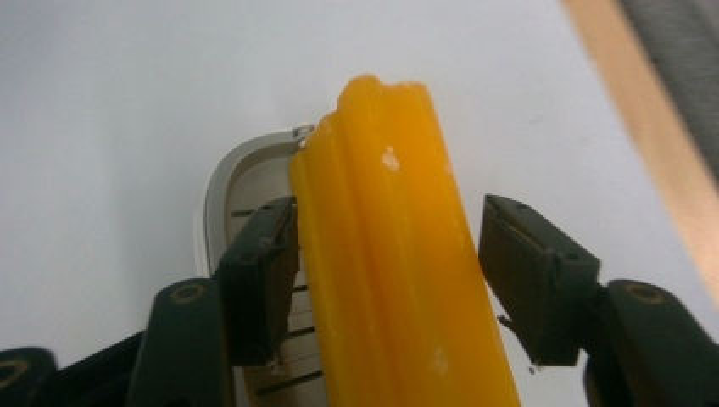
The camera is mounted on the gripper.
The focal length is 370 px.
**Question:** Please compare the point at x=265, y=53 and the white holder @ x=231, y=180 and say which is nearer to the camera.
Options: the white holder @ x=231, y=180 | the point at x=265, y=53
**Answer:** the white holder @ x=231, y=180

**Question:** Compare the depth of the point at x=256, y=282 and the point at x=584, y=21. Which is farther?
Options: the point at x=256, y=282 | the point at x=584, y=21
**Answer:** the point at x=584, y=21

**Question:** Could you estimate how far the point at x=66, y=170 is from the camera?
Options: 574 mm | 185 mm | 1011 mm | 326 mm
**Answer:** 185 mm

